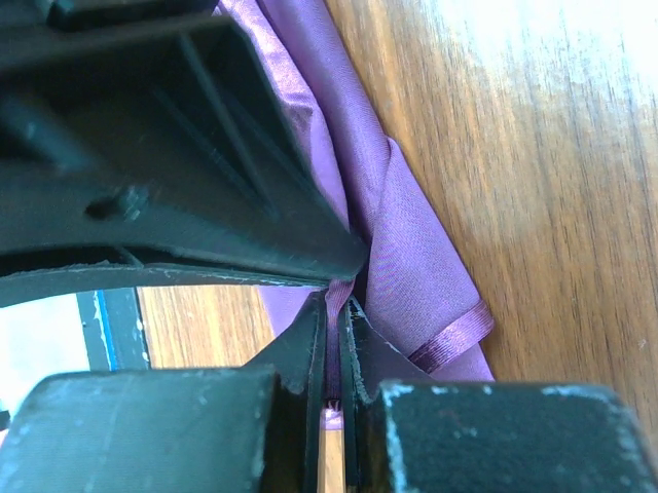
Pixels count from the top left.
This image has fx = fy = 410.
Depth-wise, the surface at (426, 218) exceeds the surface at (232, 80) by 26 mm.
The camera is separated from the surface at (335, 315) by 130 mm.
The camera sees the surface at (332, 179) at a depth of 142 mm.
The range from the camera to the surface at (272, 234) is 101 mm.
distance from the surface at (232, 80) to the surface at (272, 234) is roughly 44 mm
